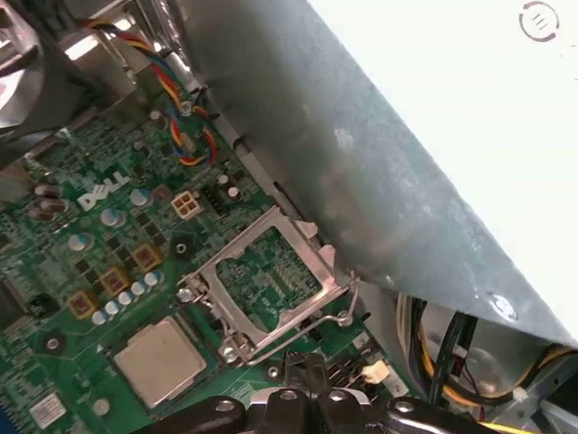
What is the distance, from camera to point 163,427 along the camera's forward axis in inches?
3.54

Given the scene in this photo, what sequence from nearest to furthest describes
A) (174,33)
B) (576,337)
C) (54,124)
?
(576,337) → (54,124) → (174,33)

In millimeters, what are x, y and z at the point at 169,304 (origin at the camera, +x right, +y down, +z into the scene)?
(-58, 42, 185)

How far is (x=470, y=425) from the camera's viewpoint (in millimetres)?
92

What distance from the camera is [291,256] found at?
0.194 metres

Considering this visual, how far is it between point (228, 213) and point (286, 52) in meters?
0.125

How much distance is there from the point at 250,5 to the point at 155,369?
0.162m

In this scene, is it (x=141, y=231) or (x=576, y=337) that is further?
(x=141, y=231)

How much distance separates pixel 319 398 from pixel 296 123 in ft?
0.255

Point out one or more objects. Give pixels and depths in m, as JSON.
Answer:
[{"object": "cpu", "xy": [160, 361], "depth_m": 0.179}]

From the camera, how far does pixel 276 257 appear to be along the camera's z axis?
19.4 centimetres

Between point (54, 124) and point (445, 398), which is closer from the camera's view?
point (54, 124)

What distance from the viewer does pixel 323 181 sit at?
11.9cm

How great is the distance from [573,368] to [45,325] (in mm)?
269

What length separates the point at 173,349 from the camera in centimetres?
18.0

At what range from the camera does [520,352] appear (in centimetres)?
21.0

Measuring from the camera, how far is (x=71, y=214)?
18.8 cm

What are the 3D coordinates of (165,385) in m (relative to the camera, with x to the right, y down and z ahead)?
(-0.058, 0.079, 0.178)
